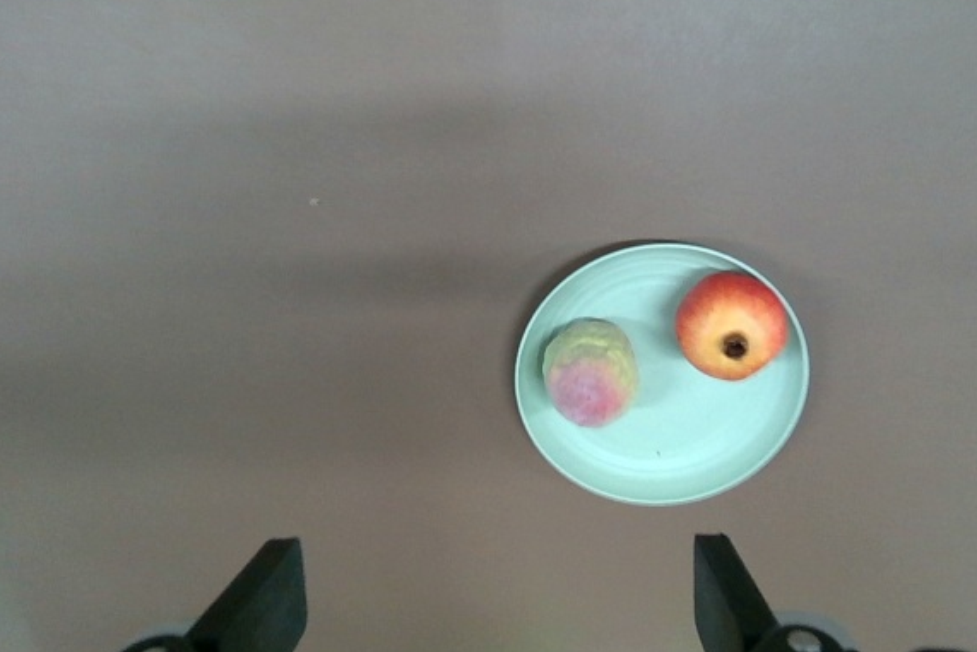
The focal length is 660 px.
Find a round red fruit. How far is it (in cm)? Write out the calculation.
Pixel: (733, 327)
Opposite edges: (692, 287), (768, 364)
Span in pixels = √((768 − 692)² + (364 − 287)²) = 108 px
Physical span ≈ 7.3 cm
Depth = focal length × physical span ÷ span in pixels = 660 × 7.3 ÷ 108 = 44.6 cm
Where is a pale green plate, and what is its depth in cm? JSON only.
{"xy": [676, 440], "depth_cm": 55.9}
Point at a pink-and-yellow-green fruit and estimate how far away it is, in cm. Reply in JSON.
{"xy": [587, 373], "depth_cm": 47.7}
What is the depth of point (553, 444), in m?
0.55
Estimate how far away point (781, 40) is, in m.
0.45
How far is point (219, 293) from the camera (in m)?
0.54
